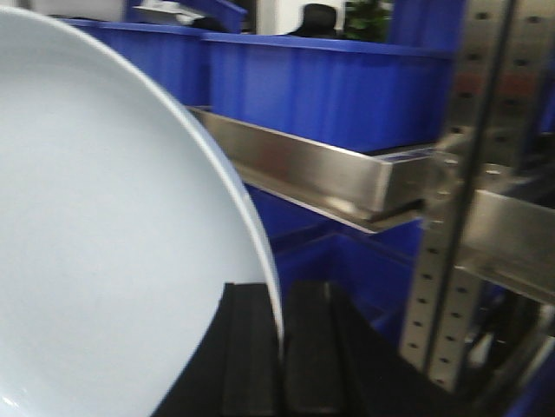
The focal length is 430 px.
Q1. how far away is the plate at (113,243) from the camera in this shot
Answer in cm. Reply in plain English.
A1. Depth: 14 cm.

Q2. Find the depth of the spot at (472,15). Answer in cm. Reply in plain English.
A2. 55 cm.

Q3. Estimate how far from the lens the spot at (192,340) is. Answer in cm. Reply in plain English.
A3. The spot at (192,340) sits about 14 cm away.

